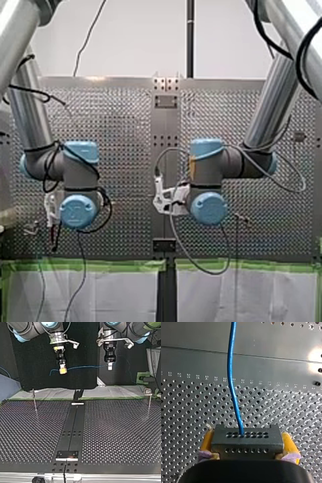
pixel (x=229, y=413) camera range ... 47.2 centimetres
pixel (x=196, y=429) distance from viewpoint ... 48.7 centimetres
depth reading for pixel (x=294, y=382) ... 45.0 centimetres
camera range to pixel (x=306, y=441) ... 49.2 centimetres
